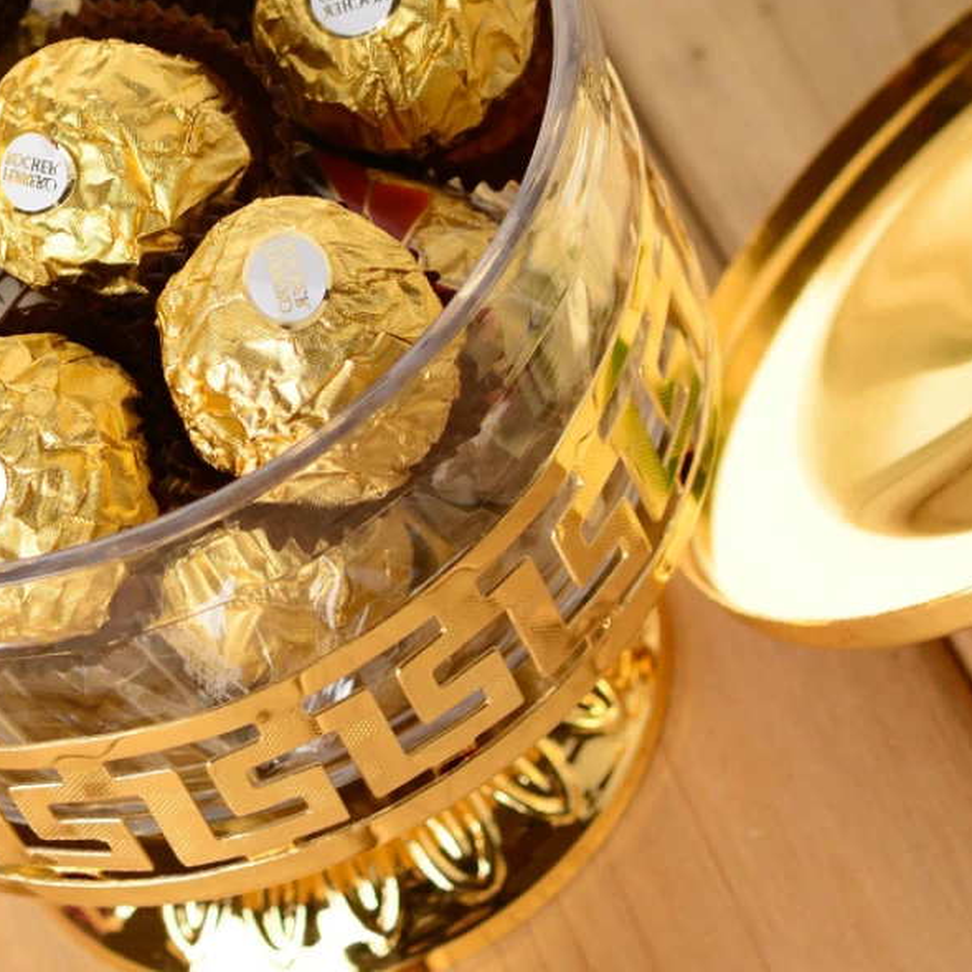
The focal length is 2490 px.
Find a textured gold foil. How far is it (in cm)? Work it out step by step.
Pixel: (43, 474)
Opposite edges: (10, 642), (30, 335)
Span in the image = √((30 - 10)² + (642 - 335)²) = 308 px
True span ≈ 3.1 cm
Distance = focal length × true span / span in the image = 2490 × 3.1 / 308 = 25.1 cm
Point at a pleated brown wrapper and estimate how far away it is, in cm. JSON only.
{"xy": [530, 88], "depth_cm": 27.8}
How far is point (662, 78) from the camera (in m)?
0.350
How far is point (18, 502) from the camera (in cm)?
25.0
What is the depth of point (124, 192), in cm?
26.5
